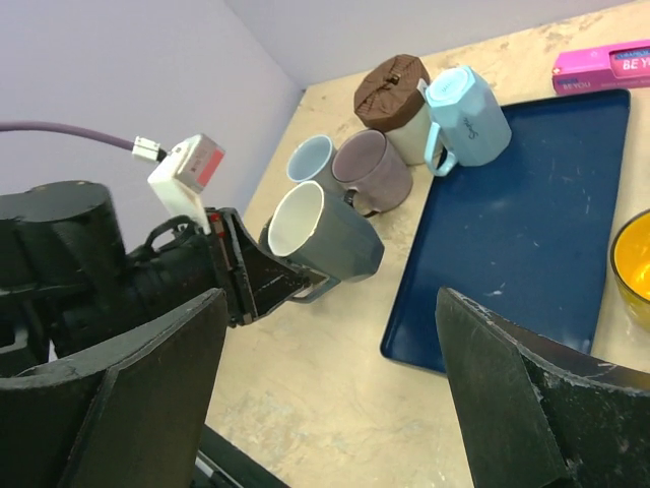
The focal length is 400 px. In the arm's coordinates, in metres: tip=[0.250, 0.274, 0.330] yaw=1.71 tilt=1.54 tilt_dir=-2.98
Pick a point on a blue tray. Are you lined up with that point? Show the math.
Blue tray: at (513, 233)
Spot straight below the gripper: (540, 445)
Gap right in the picture ≈ 0.038 m, ignoring height (the point only appears left of the landing spot because of the viewpoint)
Gap up in the picture ≈ 0.216 m
Picture right, in the arm's axes = (cos(yaw), sin(yaw)) = (cos(1.71), sin(1.71)) = (-0.139, 0.990)
Picture up, in the arm's axes = (-sin(yaw), cos(yaw)) = (-0.990, -0.139)
Move = gap right × picture right + gap up × picture up = 0.038 × (-0.139, 0.990) + 0.216 × (-0.990, -0.139) = (-0.219, 0.008) m
Goal = tip + move = (0.250, 0.274) + (-0.219, 0.008) = (0.031, 0.282) m
Distance to move = √((-0.219)² + 0.008²) = 0.219 m
Lined up (within 0.02 m)? 0.219 ≥ 0.02, so no
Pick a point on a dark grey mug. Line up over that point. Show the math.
Dark grey mug: at (317, 231)
Spot straight below the gripper: (540, 445)
Gap right in the picture ≈ -0.102 m
Gap up in the picture ≈ 0.165 m
Picture right, in the arm's axes = (cos(yaw), sin(yaw)) = (cos(1.71), sin(1.71)) = (-0.139, 0.990)
Picture up, in the arm's axes = (-sin(yaw), cos(yaw)) = (-0.990, -0.139)
Move = gap right × picture right + gap up × picture up = -0.102 × (-0.139, 0.990) + 0.165 × (-0.990, -0.139) = (-0.149, -0.124) m
Goal = tip + move = (0.250, 0.274) + (-0.149, -0.124) = (0.101, 0.150) m
Distance to move = √((-0.149)² + (-0.124)²) = 0.194 m
Lined up already (within 0.02 m)? 0.194 ≥ 0.02, so no
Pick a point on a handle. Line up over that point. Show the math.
Handle: at (434, 132)
Spot straight below the gripper: (540, 445)
Gap right in the picture ≈ 0.000 m
Gap up in the picture ≈ 0.339 m
Picture right, in the arm's axes = (cos(yaw), sin(yaw)) = (cos(1.71), sin(1.71)) = (-0.139, 0.990)
Picture up, in the arm's axes = (-sin(yaw), cos(yaw)) = (-0.990, -0.139)
Move = gap right × picture right + gap up × picture up = 0.000 × (-0.139, 0.990) + 0.339 × (-0.990, -0.139) = (-0.336, -0.047) m
Goal = tip + move = (0.250, 0.274) + (-0.336, -0.047) = (-0.086, 0.227) m
Distance to move = √((-0.336)² + (-0.047)²) = 0.339 m
Lined up already (within 0.02 m)? 0.339 ≥ 0.02, so no
